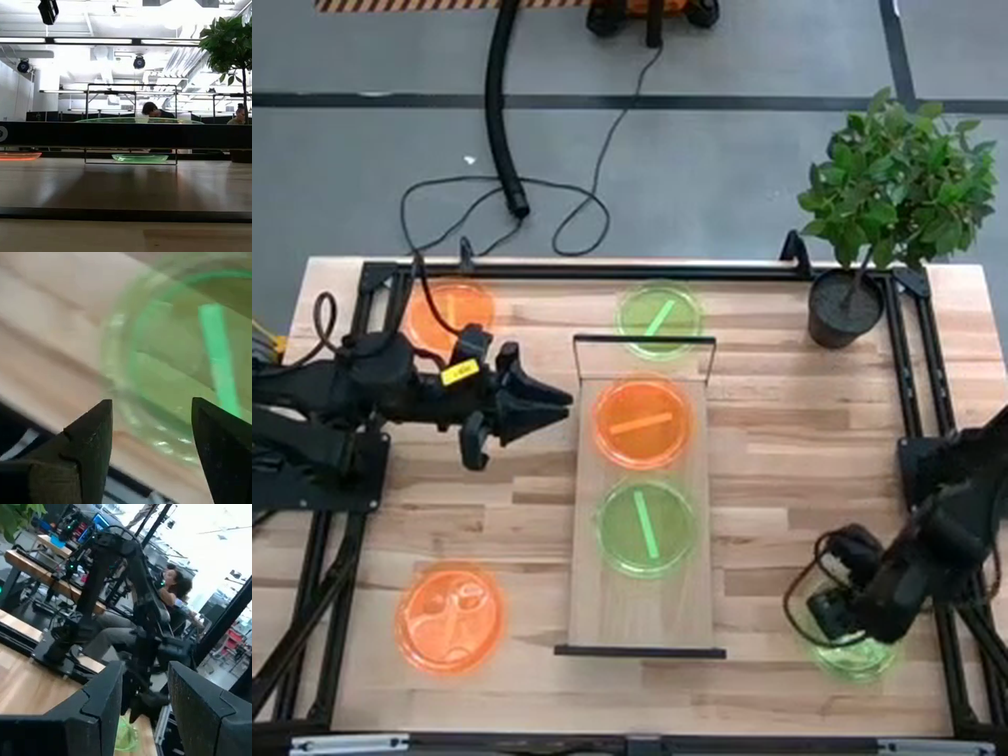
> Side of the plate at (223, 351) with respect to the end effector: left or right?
Right, I think.
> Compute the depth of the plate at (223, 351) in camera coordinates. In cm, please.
15.8cm from the camera.
